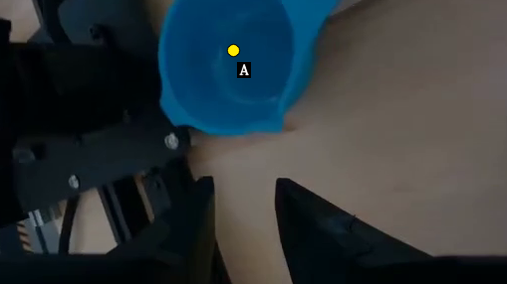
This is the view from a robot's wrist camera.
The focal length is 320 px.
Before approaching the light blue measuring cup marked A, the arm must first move 0.003 meters left and 0.041 meters up.
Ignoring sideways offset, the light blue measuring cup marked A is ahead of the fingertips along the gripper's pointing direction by 0.078 meters.
